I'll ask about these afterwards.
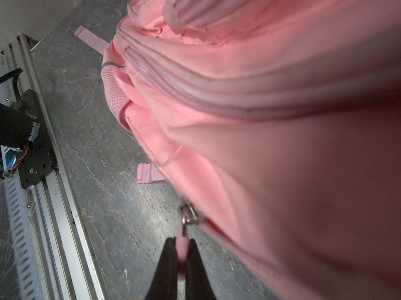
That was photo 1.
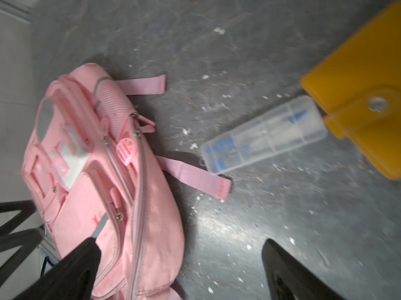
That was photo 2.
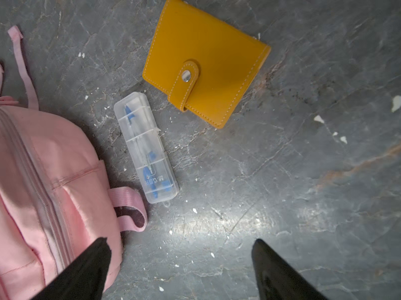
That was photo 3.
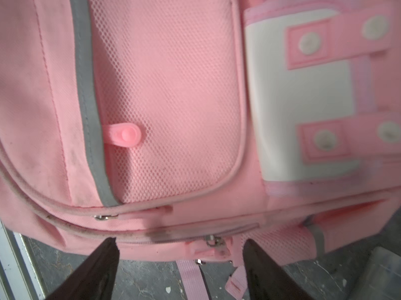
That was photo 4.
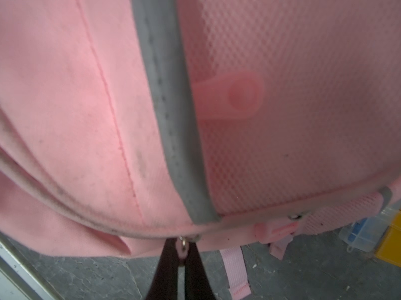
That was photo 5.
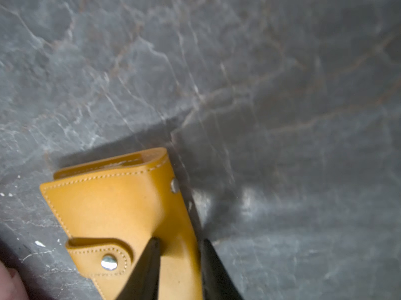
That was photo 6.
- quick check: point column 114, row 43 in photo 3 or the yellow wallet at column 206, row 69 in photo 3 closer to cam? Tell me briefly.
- the yellow wallet at column 206, row 69 in photo 3
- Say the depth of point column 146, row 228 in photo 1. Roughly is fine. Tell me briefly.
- It's 21cm away.
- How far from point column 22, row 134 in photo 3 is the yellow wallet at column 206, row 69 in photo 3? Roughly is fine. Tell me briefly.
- Close to 21cm.
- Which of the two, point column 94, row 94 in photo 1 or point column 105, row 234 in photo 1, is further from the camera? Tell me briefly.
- Point column 94, row 94 in photo 1 sits farther back.
